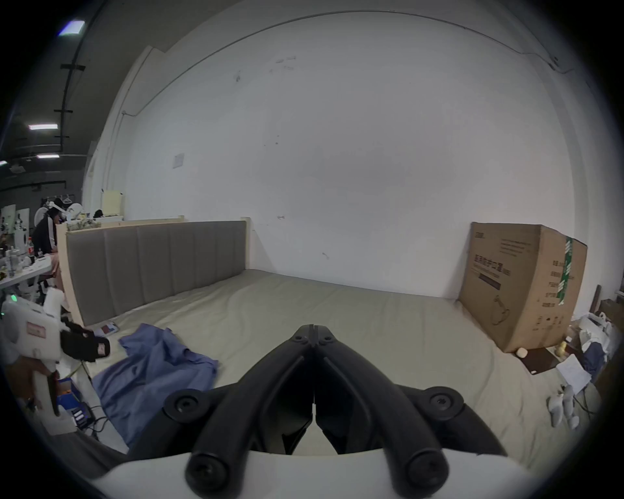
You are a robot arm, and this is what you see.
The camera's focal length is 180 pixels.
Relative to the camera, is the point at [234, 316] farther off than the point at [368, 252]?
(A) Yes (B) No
B
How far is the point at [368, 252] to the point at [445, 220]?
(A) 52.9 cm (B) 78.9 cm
A
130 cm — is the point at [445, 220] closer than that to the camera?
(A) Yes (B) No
A
